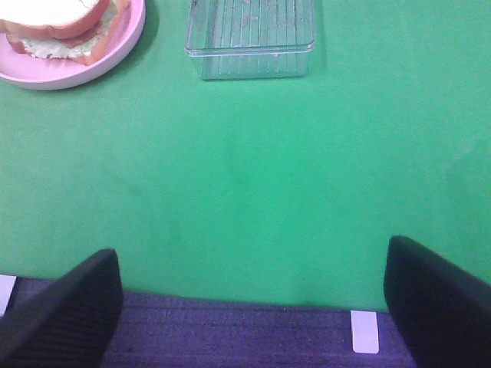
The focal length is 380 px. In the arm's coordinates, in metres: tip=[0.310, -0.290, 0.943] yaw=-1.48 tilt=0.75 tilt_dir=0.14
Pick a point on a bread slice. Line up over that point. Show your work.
Bread slice: at (26, 18)
Spot straight below the gripper: (252, 304)
Error right in the image ≈ -0.244 m
Error up in the image ≈ 0.297 m
Image right, in the arm's axes = (cos(yaw), sin(yaw)) = (cos(-1.48), sin(-1.48)) = (0.091, -0.996)
Image up, in the arm's axes = (-sin(yaw), cos(yaw)) = (0.996, 0.091)
Move = error right × image right + error up × image up = -0.244 × (0.091, -0.996) + 0.297 × (0.996, 0.091) = (0.274, 0.270) m
Goal = tip + move = (0.310, -0.290) + (0.274, 0.270) = (0.584, -0.020) m
Length of the move = √(0.274² + 0.270²) = 0.385 m
Already lined up (within 0.02 m)? 0.385 ≥ 0.02, so no
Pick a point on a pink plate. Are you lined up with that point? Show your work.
Pink plate: at (31, 73)
Spot straight below the gripper: (252, 304)
Error right in the image ≈ -0.254 m
Error up in the image ≈ 0.258 m
Image right, in the arm's axes = (cos(yaw), sin(yaw)) = (cos(-1.48), sin(-1.48)) = (0.091, -0.996)
Image up, in the arm's axes = (-sin(yaw), cos(yaw)) = (0.996, 0.091)
Move = error right × image right + error up × image up = -0.254 × (0.091, -0.996) + 0.258 × (0.996, 0.091) = (0.234, 0.276) m
Goal = tip + move = (0.310, -0.290) + (0.234, 0.276) = (0.544, -0.014) m
Length of the move = √(0.234² + 0.276²) = 0.362 m
Lined up (within 0.02 m)? 0.362 ≥ 0.02, so no
